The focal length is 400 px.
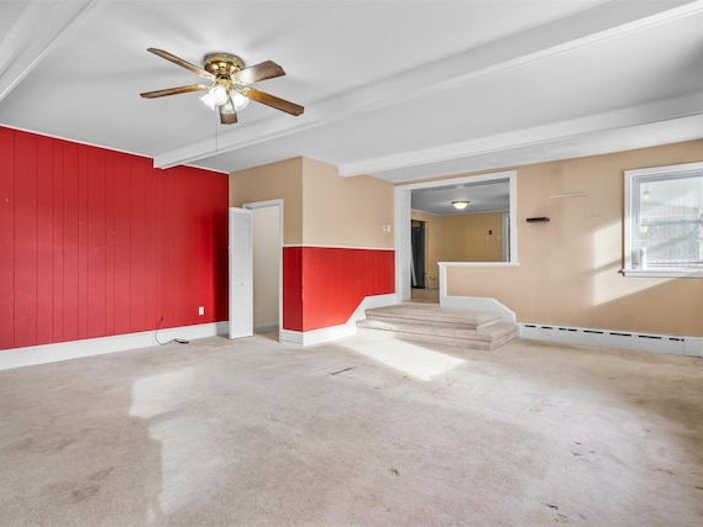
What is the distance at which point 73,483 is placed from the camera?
6.93 ft

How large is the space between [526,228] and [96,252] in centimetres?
609

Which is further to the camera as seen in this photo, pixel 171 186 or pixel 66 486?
pixel 171 186

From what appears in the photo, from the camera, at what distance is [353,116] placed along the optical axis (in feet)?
13.3

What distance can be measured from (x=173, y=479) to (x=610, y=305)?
567cm

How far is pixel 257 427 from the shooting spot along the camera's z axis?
2.83 meters

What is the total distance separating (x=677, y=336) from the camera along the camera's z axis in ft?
16.9

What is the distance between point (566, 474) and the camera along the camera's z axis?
2.23 m

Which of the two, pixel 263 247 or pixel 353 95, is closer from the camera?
pixel 353 95

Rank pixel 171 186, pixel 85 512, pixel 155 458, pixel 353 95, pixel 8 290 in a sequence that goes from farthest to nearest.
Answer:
pixel 171 186, pixel 8 290, pixel 353 95, pixel 155 458, pixel 85 512

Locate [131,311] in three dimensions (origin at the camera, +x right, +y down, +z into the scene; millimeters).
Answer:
(-3011, 658, 5467)

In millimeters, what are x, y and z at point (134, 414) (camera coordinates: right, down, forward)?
(-1678, 1162, 3082)

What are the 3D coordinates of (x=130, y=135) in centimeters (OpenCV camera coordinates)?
(-262, -152, 474)

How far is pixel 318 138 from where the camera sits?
4927 millimetres

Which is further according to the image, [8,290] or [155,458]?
[8,290]

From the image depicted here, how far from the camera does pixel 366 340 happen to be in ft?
19.7

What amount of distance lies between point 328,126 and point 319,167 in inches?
58.4

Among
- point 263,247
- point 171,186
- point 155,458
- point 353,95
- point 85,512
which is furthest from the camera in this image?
point 263,247

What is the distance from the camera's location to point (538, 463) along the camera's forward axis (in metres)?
2.35

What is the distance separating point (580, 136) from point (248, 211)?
14.9 feet

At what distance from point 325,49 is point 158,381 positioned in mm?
3339

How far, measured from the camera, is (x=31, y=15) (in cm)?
241

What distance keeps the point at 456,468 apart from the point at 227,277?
5.22 metres
